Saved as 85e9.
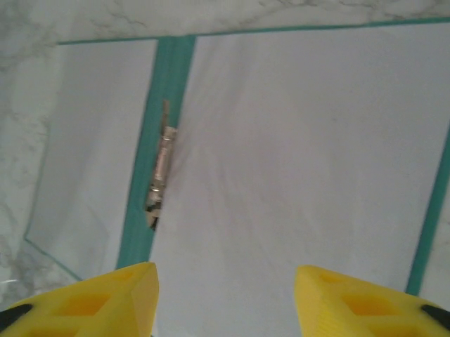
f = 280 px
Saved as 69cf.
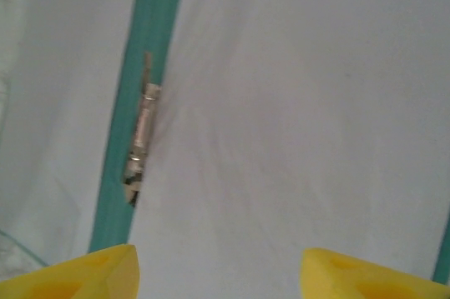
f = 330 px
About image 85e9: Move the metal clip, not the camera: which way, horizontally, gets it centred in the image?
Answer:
right
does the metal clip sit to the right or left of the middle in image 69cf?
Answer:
left
